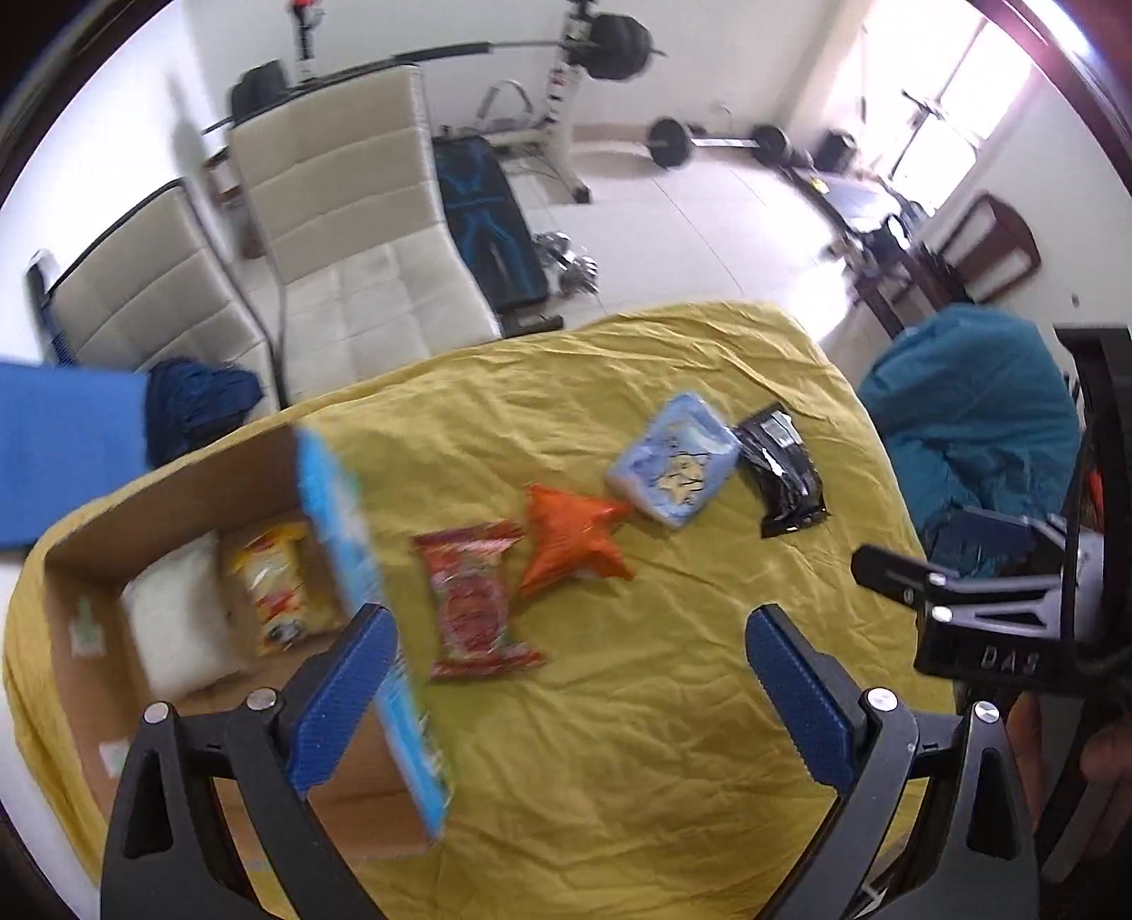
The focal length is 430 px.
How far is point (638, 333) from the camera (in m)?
0.396
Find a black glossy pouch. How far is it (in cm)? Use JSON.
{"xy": [782, 471], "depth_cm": 34.3}
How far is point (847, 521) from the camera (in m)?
0.356
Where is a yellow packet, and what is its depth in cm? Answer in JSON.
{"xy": [284, 595], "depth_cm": 24.0}
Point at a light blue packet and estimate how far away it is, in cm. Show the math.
Pixel: (673, 461)
Edges: (644, 431), (716, 494)
Span in pixels = sqrt((716 - 644)^2 + (494 - 431)^2) = 96 px
Physical span ≈ 7.7 cm
Distance from the camera = focal length * physical span / span in pixels = 430 * 7.7 / 96 = 34.5 cm
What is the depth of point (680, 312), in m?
0.427
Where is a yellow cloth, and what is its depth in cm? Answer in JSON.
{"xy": [637, 744], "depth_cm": 28.2}
